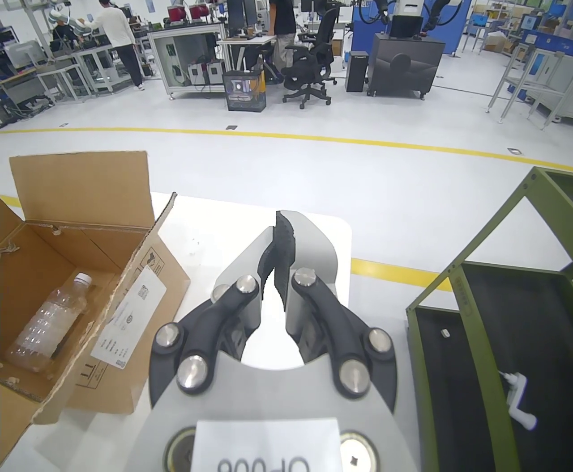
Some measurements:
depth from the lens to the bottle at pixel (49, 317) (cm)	36.9
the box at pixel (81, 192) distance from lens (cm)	34.2
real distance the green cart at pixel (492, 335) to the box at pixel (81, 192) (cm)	93.4
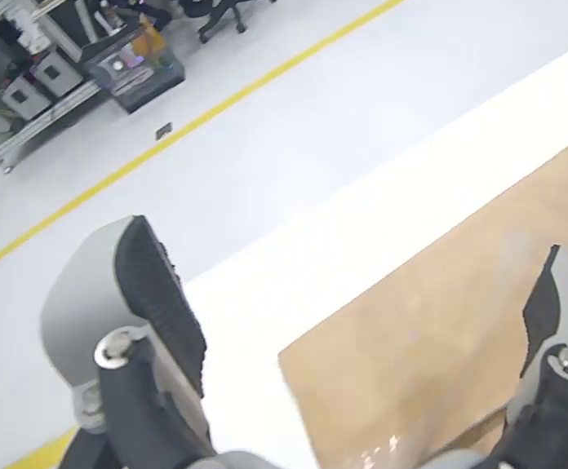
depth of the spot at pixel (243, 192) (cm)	173.3
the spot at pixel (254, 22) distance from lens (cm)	273.5
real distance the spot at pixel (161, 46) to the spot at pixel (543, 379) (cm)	298.7
